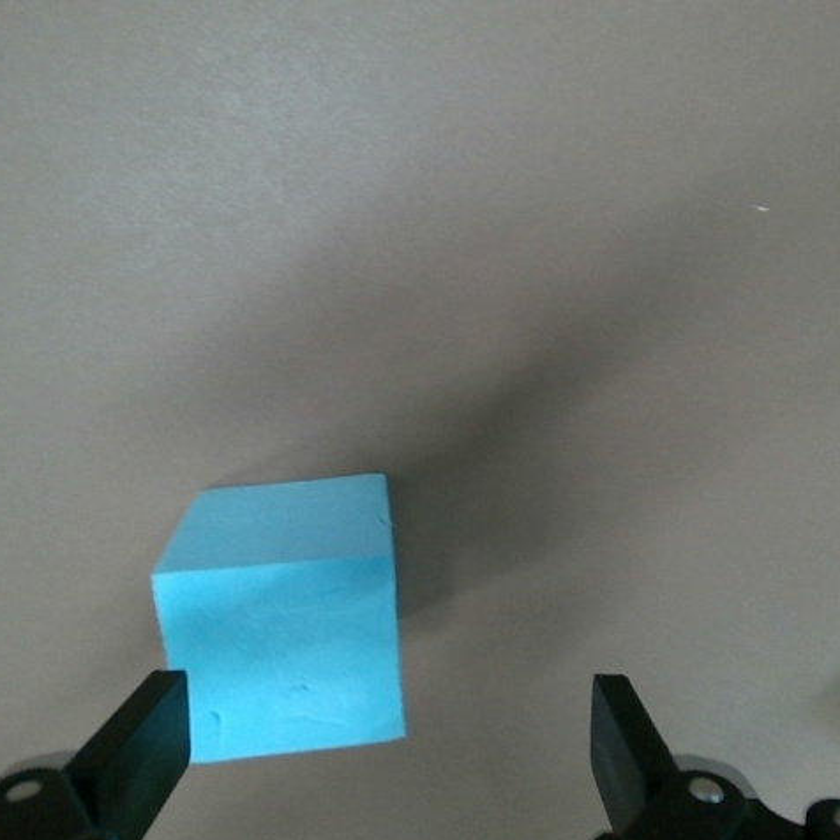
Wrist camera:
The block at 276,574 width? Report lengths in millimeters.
around 60 millimeters
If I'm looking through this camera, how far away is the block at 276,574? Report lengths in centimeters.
around 17.3 centimeters
